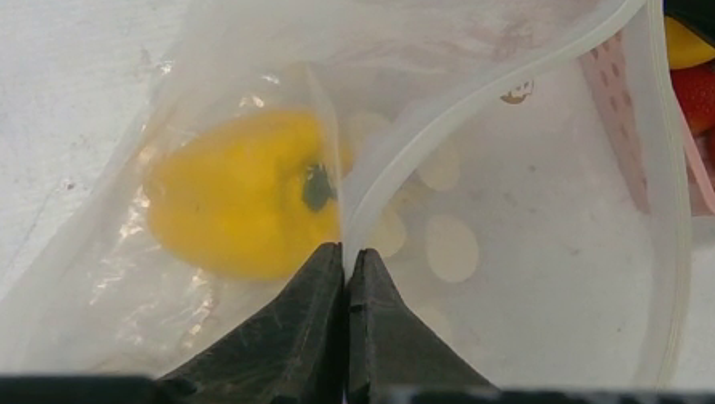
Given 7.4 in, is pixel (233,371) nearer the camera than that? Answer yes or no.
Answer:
Yes
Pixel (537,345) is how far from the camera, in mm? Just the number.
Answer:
363
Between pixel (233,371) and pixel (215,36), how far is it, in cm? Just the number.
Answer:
31.1
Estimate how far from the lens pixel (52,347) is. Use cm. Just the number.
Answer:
34.7
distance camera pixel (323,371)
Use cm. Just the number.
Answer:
9.6
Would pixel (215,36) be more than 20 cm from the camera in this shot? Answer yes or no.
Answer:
Yes
